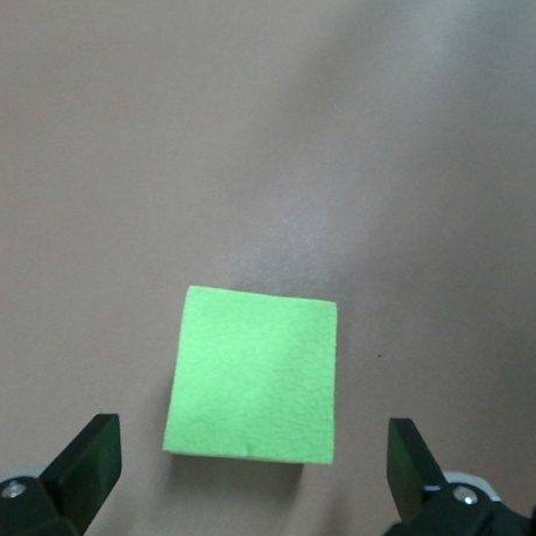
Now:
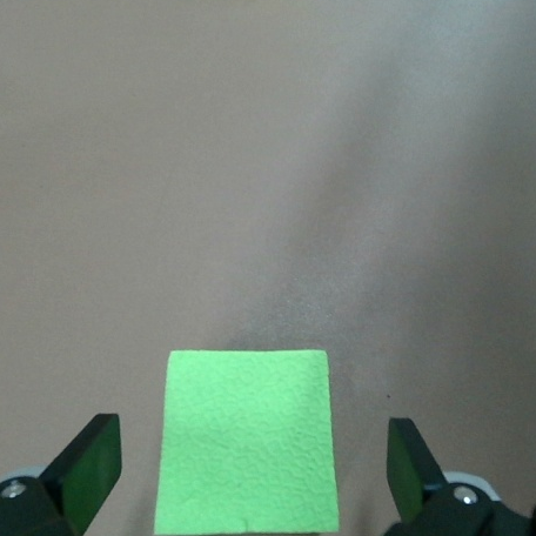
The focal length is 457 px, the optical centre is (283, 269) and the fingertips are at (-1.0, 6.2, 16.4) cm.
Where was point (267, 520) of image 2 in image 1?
[268, 448]
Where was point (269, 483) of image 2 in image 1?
[273, 416]
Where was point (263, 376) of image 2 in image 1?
[276, 319]
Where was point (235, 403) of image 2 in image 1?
[247, 340]
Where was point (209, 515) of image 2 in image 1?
[215, 438]
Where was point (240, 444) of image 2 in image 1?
[249, 378]
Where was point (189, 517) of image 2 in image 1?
[197, 438]
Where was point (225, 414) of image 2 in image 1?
[237, 349]
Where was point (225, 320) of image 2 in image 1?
[232, 266]
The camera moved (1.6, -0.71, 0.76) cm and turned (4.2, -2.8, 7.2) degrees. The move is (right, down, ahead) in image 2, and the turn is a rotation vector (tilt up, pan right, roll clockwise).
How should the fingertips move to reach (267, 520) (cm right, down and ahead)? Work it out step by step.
Same point in image 1: (268, 448)
Lens distortion: small
With the camera's turn undone = (268, 448) rotated by (-4.2, 2.8, -7.2) degrees = (316, 487)
Parallax in x = 316 - 267 = 49 px
Pixels from centre = 316 - 283 = 33 px
Depth = (focal length * move right - pixels from centre * move ahead) / parallax = (457 * 1.6 - 33 * 0.76) / 49 = (731.2 - 25.08) / 49 = 706.12 / 49 = 14.4 cm
Right of the camera = (x - centre x) * depth / focal length = (267 - 283) * 14.4 / 457 = -0.5 cm
Down from the camera = (y - centre y) * depth / focal length = (520 - 269) * 14.4 / 457 = 7.9 cm
Offset = (right, down, depth) - fingertips = (-0.5, 7.9, 14.4) - (-1.0, 6.2, 16.4) = (0.5, 1.7, -2.0) cm
Between the fingers? maybe
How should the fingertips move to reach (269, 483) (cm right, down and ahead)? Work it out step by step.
Same point in image 1: (273, 416)
Lens distortion: small
With the camera's turn undone = (273, 416) rotated by (-4.2, 2.8, -7.2) degrees = (316, 453)
Parallax in x = 316 - 269 = 47 px
Pixels from centre = 316 - 283 = 33 px
Depth = (focal length * move right - pixels from centre * move ahead) / parallax = (457 * 1.6 - 33 * 0.76) / 47 = (731.2 - 25.08) / 47 = 706.12 / 47 = 15.0 cm
Right of the camera = (x - centre x) * depth / focal length = (269 - 283) * 15.0 / 457 = -0.5 cm
Down from the camera = (y - centre y) * depth / focal length = (483 - 269) * 15.0 / 457 = 7.0 cm
Offset = (right, down, depth) - fingertips = (-0.5, 7.0, 15.0) - (-1.0, 6.2, 16.4) = (0.5, 0.8, -1.4) cm
Between the fingers? yes
